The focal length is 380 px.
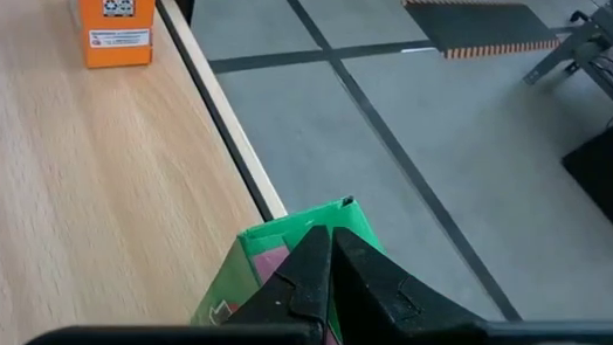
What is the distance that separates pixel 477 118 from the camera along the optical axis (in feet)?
6.297

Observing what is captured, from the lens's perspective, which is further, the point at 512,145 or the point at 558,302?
the point at 512,145

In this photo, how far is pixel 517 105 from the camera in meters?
2.125

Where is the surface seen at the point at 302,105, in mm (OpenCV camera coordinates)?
(-17, -266, 1541)

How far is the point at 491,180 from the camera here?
170.1 cm

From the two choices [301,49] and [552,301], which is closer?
[552,301]

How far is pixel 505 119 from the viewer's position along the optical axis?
6.569 ft

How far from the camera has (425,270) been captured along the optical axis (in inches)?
51.78

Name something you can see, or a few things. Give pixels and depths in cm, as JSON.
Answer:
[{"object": "green cereal box", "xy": [281, 237], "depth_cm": 10.6}]

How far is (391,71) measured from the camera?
1873mm

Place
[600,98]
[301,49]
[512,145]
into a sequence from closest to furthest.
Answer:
[301,49]
[512,145]
[600,98]

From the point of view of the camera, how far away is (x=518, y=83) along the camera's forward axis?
2.263 m

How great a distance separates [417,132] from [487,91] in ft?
2.223

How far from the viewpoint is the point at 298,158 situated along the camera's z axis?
4.559 ft

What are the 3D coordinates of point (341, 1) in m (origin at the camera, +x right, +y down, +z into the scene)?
(0.182, -0.907, 2.057)

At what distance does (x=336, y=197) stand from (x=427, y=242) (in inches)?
14.75

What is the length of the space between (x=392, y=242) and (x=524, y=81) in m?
1.601

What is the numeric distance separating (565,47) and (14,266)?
8.689 feet
